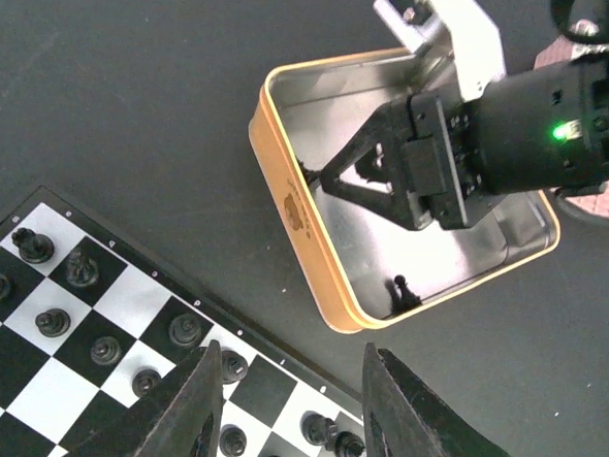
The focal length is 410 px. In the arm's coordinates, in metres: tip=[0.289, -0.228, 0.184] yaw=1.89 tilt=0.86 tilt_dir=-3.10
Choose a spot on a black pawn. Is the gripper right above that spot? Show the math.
Black pawn: pixel (36, 247)
Spot straight below the gripper: (212, 378)
Offset right in the image ≈ -0.105 m
Offset up in the image ≈ 0.066 m
Image right, in the arm's axes = (cos(yaw), sin(yaw)) = (cos(1.89), sin(1.89)) = (-0.314, 0.949)
Image up, in the arm's axes = (-sin(yaw), cos(yaw)) = (-0.949, -0.314)
Move = offset right · image right + offset up · image up = -0.105 · (-0.314, 0.949) + 0.066 · (-0.949, -0.314) = (-0.030, -0.120) m
Goal = tip + move = (0.289, -0.228) + (-0.030, -0.120) = (0.259, -0.348) m
Length of the move = √((-0.030)² + (-0.120)²) = 0.124 m
Lined up (within 0.02 m)? 0.124 ≥ 0.02, so no
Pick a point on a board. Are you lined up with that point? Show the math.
Board: pixel (36, 397)
Spot straight below the gripper: (212, 378)
Offset right in the image ≈ -0.092 m
Offset up in the image ≈ -0.011 m
Image right, in the arm's axes = (cos(yaw), sin(yaw)) = (cos(1.89), sin(1.89)) = (-0.314, 0.949)
Image up, in the arm's axes = (-sin(yaw), cos(yaw)) = (-0.949, -0.314)
Move = offset right · image right + offset up · image up = -0.092 · (-0.314, 0.949) + (-0.011) · (-0.949, -0.314) = (0.039, -0.084) m
Goal = tip + move = (0.289, -0.228) + (0.039, -0.084) = (0.328, -0.312) m
Length of the move = √(0.039² + (-0.084)²) = 0.093 m
Lined up (within 0.02 m)? 0.093 ≥ 0.02, so no
